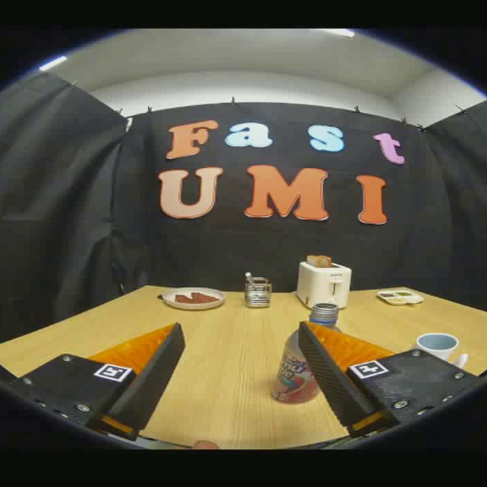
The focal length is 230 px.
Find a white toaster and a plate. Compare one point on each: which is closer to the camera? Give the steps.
White toaster: at (324, 281), depth ≈ 59.5 cm
Plate: at (186, 291), depth ≈ 79.5 cm
Comparison: 59.5 < 79.5
Closer: white toaster
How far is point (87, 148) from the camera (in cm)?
72.8
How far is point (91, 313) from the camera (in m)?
0.540
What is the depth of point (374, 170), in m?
0.770
